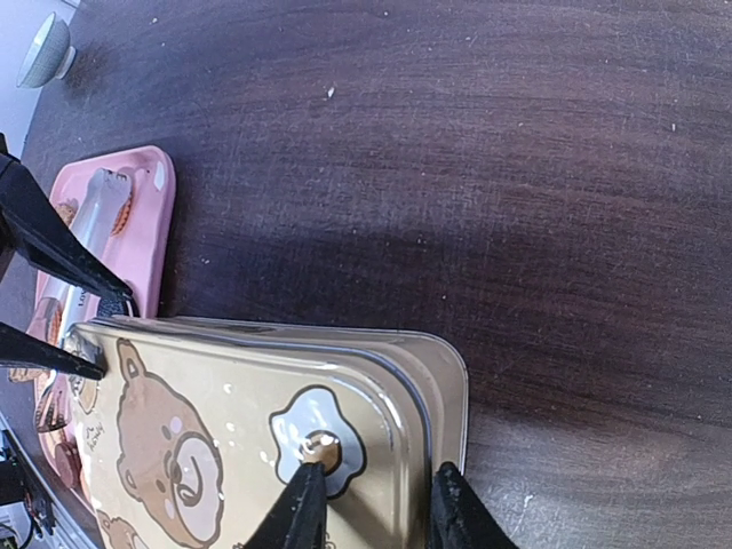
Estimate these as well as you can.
Query: How far back from the lens is the spot at column 681, row 222? Reply in plain English.
Result: Close to 4.5 in.
Query: Estimate depth: the spot at column 635, row 313. Reply in plain English.
Result: It's roughly 4.7 in from the lens.
Query: Between the spot at column 635, row 313 and the spot at column 504, row 76, what's the distance? Reply in plain English.
Result: 4.4 in
Query: What's the distance from my viewpoint to the spot at column 482, row 447? Reply in plain English.
Result: I'd estimate 5.4 in.
Query: Estimate depth: the spot at column 506, row 120. Reply in plain English.
Result: Close to 5.7 in.
Query: For this image, determine the depth of the spot at column 504, row 76. Reply in plain English.
Result: That's 5.8 in.
